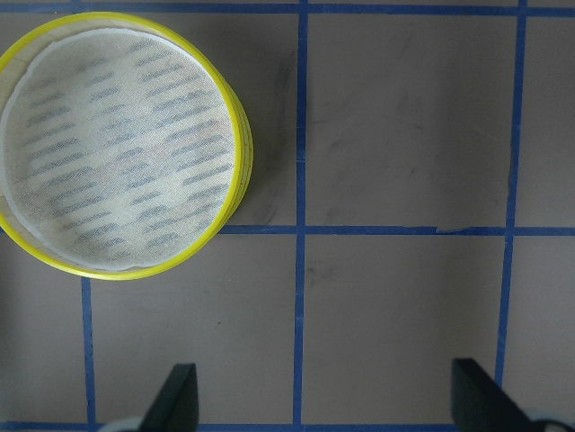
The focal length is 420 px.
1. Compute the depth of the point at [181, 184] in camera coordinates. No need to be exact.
37 centimeters
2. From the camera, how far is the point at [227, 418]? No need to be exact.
49 centimeters
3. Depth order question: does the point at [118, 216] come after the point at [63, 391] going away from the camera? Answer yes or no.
no
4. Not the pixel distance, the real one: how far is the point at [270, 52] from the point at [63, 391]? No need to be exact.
46 centimeters
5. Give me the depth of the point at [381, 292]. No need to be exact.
48 centimeters
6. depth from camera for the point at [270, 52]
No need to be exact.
45 centimeters
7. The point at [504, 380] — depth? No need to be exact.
49 centimeters
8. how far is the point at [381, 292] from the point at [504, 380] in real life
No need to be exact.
18 centimeters
